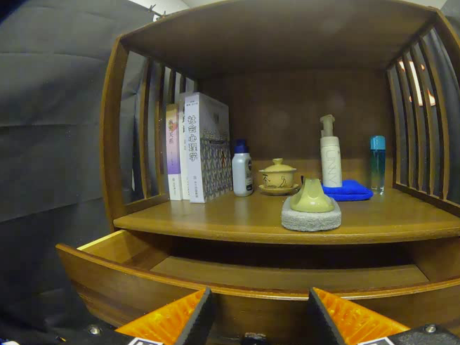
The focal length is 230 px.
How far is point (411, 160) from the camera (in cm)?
42.8
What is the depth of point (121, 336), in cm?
6.3
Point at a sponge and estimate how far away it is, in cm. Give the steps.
Location: (301, 221)
Opposite edges: (281, 214), (340, 216)
Apparent size = sqrt((340 - 281)^2 + (216 - 214)^2) = 59 px
True size: about 7.2 cm
Distance from the camera = focal length * true size / apparent size = 230 * 7.2 / 59 = 28.1 cm
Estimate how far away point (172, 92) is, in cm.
46.2
